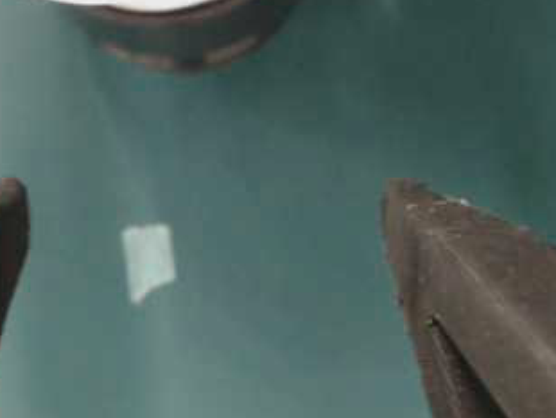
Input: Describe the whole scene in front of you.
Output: You are looking down at a smooth teal surface with a small, pale, irregular patch on it, perhaps a scrap of tape or paper. A round, dark-rimmed object with a bright white middle is partly cut off at the top. Your dark gripper fingers show at the left and right edges, with nothing held between them.
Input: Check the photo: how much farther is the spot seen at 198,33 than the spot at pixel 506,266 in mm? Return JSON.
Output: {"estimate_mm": 153}
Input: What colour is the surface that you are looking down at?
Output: The surface is teal, a blue-green colour.
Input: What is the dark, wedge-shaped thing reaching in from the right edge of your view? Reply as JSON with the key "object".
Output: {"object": "gripper finger"}
